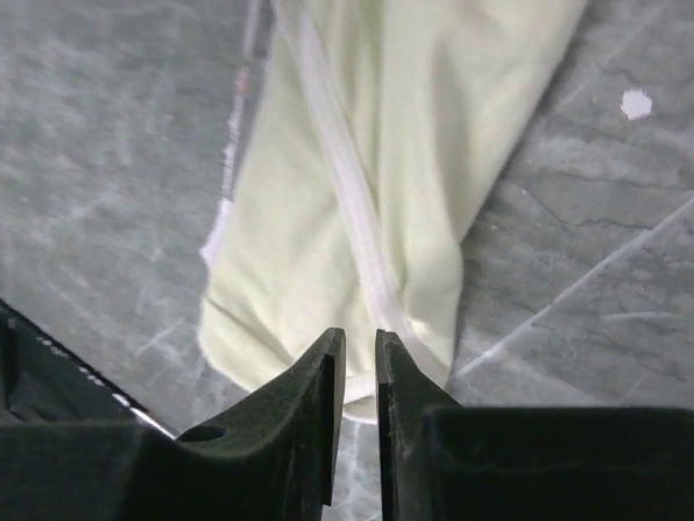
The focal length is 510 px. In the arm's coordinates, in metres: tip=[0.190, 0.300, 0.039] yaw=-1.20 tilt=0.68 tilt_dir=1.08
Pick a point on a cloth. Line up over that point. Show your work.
Cloth: at (406, 81)
Where the gripper would land: (396, 311)
Error right in the image ~ 0.003 m
Error up in the image ~ 0.071 m
Image right, in the arm's axes = (cos(yaw), sin(yaw)) = (cos(-1.20), sin(-1.20)) = (0.362, -0.932)
Image up, in the arm's axes = (-sin(yaw), cos(yaw)) = (0.932, 0.362)
Move = error right * image right + error up * image up = 0.003 * (0.362, -0.932) + 0.071 * (0.932, 0.362) = (0.067, 0.023) m
New position = tip + move = (0.190, 0.300) + (0.067, 0.023) = (0.257, 0.323) m
Distance to move = sqrt(0.067**2 + 0.023**2) = 0.071 m
Lined up before moving (within 0.02 m)? 0.071 >= 0.02, so no
